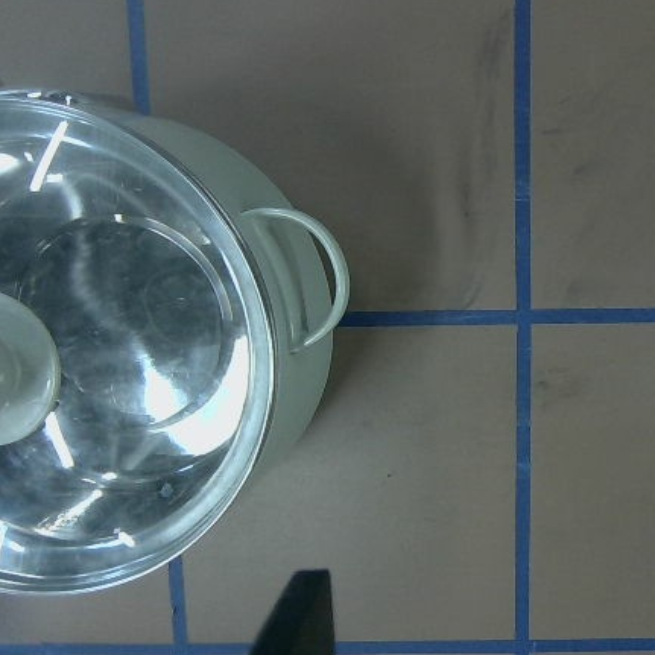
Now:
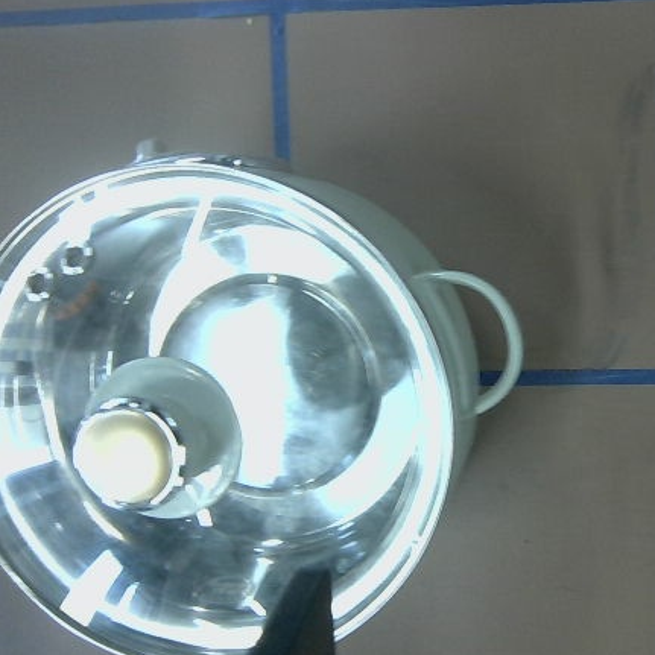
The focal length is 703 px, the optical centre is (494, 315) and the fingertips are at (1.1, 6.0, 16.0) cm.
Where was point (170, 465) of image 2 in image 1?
out of view
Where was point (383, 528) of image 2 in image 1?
[219, 458]
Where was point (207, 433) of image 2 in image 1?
[22, 364]
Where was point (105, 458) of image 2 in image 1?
out of view
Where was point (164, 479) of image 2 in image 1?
out of view
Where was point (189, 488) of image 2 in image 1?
[4, 416]
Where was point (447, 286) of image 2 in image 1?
[285, 226]
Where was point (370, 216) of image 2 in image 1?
[209, 155]
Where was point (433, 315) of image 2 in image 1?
[259, 251]
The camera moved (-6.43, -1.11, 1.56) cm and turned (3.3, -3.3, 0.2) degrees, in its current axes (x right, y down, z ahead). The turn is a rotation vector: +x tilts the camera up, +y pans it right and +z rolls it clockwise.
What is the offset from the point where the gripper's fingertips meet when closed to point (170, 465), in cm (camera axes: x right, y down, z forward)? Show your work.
Match in image 1: out of view, so can't triangulate
Depth by eye ≈ 27.0 cm
Right of the camera = (x - centre x) · depth / focal length = (170 - 494) · 27.0 / 703 = -12.4 cm
Down from the camera = (y - centre y) · depth / focal length = (465 - 315) · 27.0 / 703 = 5.8 cm
From the fingertips = (right, down, depth) - fingertips = (-12.4, 5.8, 27.0) - (1.1, 6.0, 16.0) = (-13.5, -0.2, 11.0) cm
If I closed now, would that point be between the fingertips? no
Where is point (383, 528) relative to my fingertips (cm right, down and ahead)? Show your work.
Match in image 1: (219, 458)
Lens distortion: small
Corrected for the turn = (219, 458) rotated by (-3.3, 3.3, -0.2) degrees = (262, 498)
Disparity in x = 262 - 383 = -121 px
Pixels from centre = 262 - 494 = -232 px
Depth = (focal length · move right - pixels from centre · move ahead) / disparity = (703 · (-6.43) - (-232) · 1.56) / (-121) = (-4520.29 - (-361.92)) / (-121) = -4158.37 / (-121) = 34.4 cm
Right of the camera = (x - centre x) · depth / focal length = (383 - 494) · 34.4 / 703 = -5.4 cm
Down from the camera = (y - centre y) · depth / focal length = (528 - 315) · 34.4 / 703 = 10.4 cm
From the fingertips = (right, down, depth) - fingertips = (-5.4, 10.4, 34.4) - (1.1, 6.0, 16.0) = (-6.5, 4.4, 18.4) cm
If I closed now, would that point be between the fingertips? no
